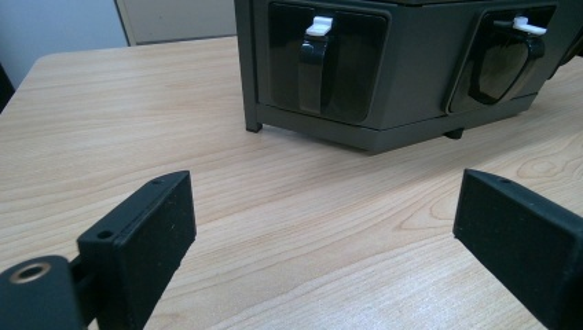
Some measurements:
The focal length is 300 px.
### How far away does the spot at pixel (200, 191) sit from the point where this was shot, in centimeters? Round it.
about 22 centimeters

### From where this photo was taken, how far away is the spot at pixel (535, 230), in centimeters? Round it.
about 7 centimeters

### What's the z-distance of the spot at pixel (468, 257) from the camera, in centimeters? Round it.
about 18 centimeters

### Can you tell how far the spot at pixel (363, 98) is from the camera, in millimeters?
about 225 millimeters

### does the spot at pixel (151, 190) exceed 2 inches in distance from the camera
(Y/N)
Y

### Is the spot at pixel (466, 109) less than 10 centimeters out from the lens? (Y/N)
N

